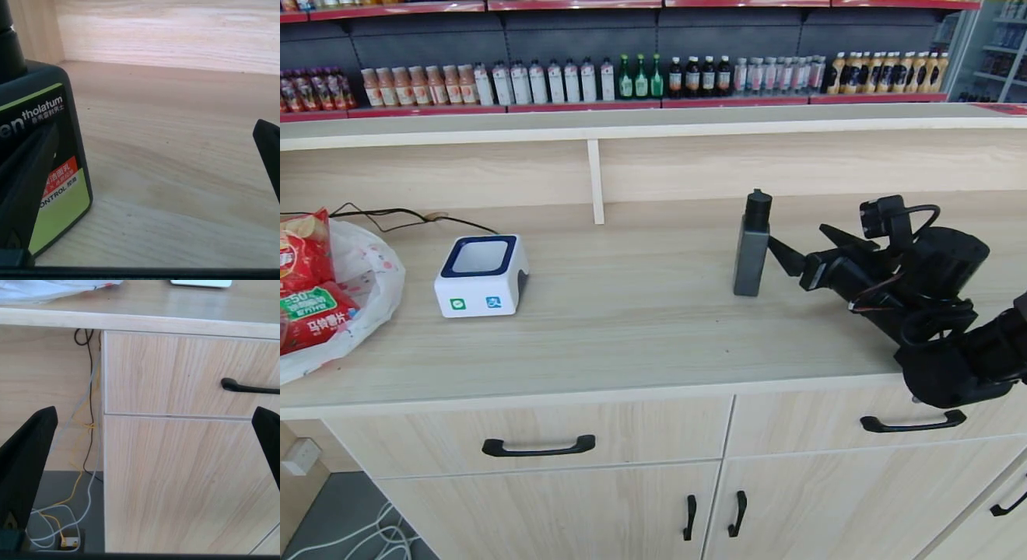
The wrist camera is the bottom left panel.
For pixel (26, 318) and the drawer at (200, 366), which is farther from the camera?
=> the drawer at (200, 366)
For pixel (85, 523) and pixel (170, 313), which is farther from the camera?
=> pixel (85, 523)
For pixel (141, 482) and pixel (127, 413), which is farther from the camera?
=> pixel (141, 482)
